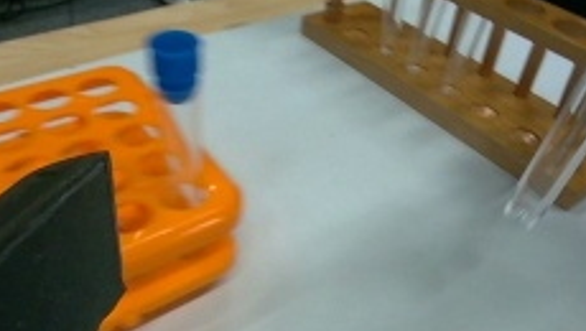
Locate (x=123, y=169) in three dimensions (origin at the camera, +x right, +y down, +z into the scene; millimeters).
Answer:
(-68, 1, 226)

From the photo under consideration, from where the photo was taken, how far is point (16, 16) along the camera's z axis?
5.706ft

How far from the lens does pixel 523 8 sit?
0.29 metres

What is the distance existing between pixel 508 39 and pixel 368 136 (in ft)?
0.64

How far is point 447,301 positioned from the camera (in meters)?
0.24

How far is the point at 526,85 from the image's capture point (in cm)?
34.9

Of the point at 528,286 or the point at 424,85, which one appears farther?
the point at 424,85

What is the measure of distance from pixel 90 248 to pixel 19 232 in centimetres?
1.6

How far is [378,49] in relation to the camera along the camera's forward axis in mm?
392

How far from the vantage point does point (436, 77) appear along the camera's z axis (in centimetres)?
36.8

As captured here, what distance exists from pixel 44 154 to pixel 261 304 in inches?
4.29

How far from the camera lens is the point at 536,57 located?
33.6 cm

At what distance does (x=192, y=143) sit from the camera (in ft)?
0.64

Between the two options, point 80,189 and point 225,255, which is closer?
point 80,189

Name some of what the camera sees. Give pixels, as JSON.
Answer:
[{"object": "blue-capped test tube", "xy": [577, 141]}]

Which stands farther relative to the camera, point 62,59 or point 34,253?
point 62,59

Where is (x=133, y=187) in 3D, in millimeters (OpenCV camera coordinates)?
(-62, 8, 219)
